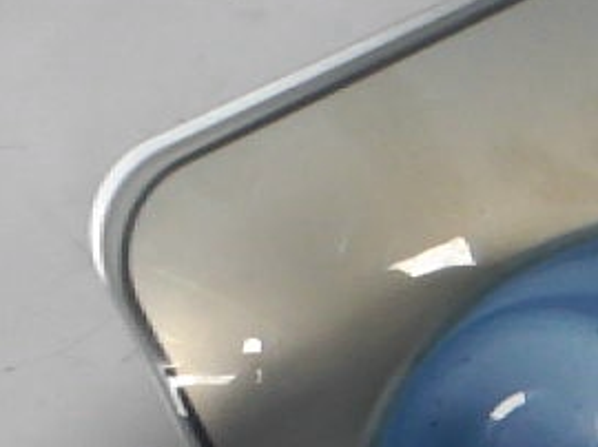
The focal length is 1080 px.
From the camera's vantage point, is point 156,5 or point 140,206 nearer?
point 140,206

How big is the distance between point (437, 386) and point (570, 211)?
0.039m

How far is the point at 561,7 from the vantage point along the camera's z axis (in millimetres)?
193

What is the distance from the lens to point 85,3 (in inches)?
9.30

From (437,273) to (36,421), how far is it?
0.094 m

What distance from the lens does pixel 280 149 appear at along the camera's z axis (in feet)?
0.635

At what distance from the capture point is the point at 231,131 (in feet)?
0.637

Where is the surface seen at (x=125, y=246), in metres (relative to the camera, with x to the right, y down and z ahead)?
(-0.031, 0.004, 0.195)

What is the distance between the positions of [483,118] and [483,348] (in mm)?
41

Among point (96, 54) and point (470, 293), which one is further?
point (96, 54)

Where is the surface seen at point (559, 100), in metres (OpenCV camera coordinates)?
(0.046, -0.022, 0.192)

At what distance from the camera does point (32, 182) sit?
234 mm

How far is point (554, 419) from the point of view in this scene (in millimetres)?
193

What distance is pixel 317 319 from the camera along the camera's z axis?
192 millimetres

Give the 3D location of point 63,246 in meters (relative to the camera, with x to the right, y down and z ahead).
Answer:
(-0.049, 0.005, 0.233)

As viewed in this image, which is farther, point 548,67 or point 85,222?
point 85,222

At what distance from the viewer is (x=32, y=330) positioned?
0.232m

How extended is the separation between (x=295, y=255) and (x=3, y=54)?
0.085 m

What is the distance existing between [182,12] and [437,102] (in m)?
0.068

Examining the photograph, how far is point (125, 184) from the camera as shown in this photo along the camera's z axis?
196 millimetres

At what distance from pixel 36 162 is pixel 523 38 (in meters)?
0.105
